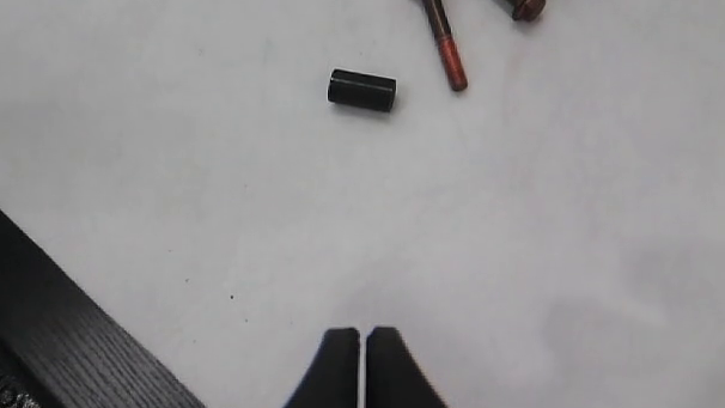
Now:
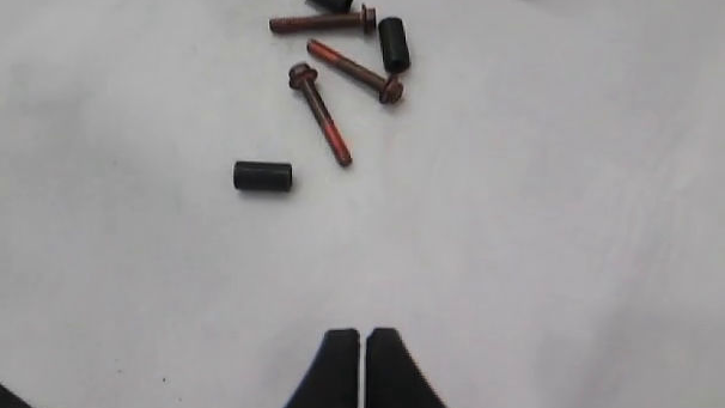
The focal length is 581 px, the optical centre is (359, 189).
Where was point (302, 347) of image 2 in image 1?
[381, 290]
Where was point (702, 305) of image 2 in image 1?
out of view
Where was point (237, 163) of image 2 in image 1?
[335, 71]
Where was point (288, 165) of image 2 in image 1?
[393, 82]
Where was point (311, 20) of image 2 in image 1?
out of view
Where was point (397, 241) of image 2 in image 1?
[508, 188]
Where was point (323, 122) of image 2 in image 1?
[441, 36]
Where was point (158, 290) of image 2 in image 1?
[235, 201]
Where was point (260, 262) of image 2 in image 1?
[347, 189]
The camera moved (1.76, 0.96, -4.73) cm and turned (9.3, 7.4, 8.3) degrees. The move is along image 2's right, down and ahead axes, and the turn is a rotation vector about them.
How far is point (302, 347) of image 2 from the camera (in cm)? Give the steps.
In image 1: (381, 290)
Lens distortion: small
Without the rotation = (381, 290) rotated by (-9.3, -7.4, -8.3) degrees = (327, 392)
Disparity in y = 392 - 347 = 45 px
Pixels from centre = 392 - 189 = 203 px
Depth = (focal length × move down - pixels from centre × move ahead) / disparity = (581 × 0.96 - 203 × (-4.73)) / 45 = (557.76 - (-960.19)) / 45 = 1517.95 / 45 = 33.7 cm
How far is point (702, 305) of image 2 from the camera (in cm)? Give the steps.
In image 1: out of view, so can't triangulate
Estimated depth ≈ 34.2 cm
